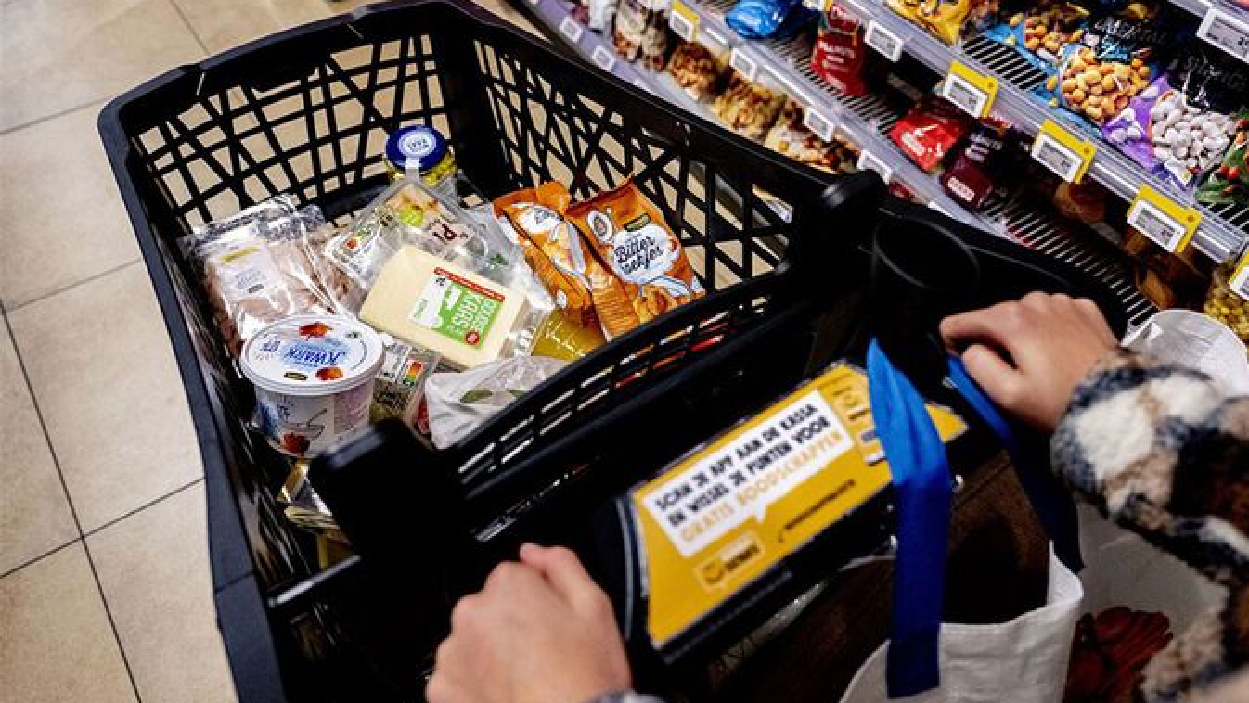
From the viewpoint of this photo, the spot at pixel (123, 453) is 148.6 cm away.
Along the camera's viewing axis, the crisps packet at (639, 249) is 100.6 cm out.
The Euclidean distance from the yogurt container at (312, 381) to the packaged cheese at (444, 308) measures 14.9 cm.
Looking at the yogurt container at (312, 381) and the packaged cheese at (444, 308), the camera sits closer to the yogurt container.
